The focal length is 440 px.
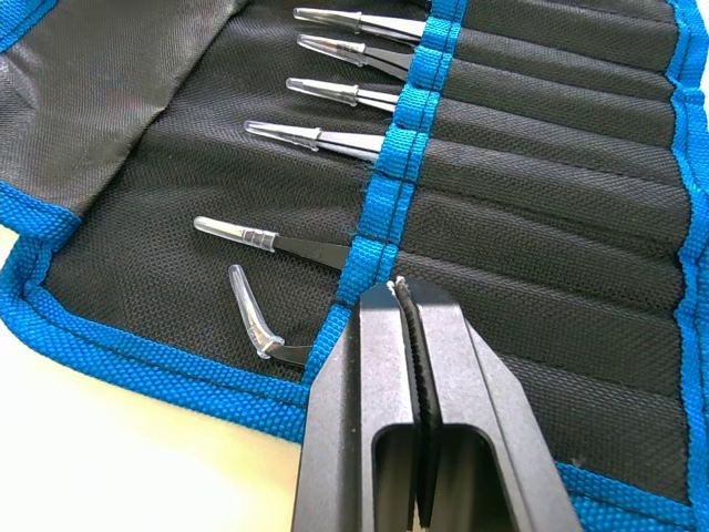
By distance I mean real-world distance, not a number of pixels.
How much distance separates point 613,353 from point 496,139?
69 mm

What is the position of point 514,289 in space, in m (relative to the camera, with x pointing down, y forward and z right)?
(0.006, 0.112, 0.042)

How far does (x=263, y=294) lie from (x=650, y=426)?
97mm

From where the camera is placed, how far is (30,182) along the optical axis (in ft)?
0.407

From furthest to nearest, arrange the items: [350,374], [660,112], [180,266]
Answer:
[660,112], [180,266], [350,374]

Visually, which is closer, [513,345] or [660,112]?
[513,345]

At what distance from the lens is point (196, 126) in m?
0.139

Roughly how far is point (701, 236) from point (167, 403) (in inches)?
5.65

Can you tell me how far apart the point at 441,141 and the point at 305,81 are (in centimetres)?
5.2

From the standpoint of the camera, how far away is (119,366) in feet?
0.349

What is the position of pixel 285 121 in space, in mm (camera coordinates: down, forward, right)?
(-47, 142, -22)

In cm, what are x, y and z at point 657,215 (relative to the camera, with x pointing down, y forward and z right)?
(-1.4, 11.8, 8.3)

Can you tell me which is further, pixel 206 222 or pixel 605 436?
pixel 206 222

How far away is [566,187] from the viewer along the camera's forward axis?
0.397 feet

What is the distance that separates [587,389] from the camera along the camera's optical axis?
101mm

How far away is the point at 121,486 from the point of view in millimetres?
99

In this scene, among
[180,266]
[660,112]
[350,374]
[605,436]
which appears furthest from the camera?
[660,112]

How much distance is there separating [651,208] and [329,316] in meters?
0.093

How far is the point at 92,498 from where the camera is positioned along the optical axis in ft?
0.323

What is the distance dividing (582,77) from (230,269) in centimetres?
13.8

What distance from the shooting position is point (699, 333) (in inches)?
4.24

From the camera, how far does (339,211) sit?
12.5 centimetres

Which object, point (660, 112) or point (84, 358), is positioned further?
point (660, 112)
